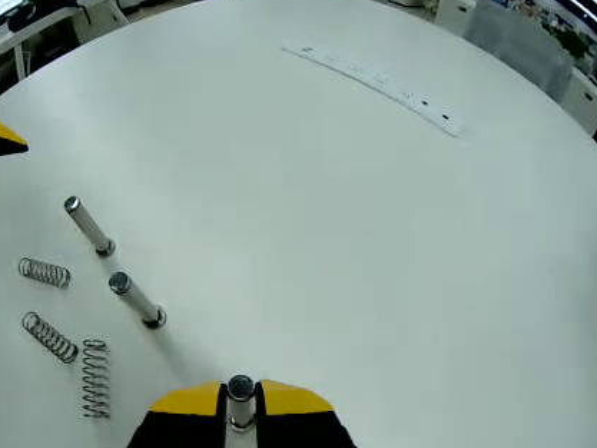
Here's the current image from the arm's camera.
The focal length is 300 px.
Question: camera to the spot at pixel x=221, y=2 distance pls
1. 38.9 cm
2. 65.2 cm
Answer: 2. 65.2 cm

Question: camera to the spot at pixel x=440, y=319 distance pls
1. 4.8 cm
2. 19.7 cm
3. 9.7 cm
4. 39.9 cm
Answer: 2. 19.7 cm

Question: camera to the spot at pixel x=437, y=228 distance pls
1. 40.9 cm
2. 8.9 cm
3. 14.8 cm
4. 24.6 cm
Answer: 4. 24.6 cm

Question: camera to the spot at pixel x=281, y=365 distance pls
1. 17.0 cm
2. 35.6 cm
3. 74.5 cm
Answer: 1. 17.0 cm

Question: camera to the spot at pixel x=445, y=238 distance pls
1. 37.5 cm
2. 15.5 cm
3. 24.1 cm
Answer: 3. 24.1 cm

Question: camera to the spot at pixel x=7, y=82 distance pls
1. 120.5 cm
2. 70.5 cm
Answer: 1. 120.5 cm

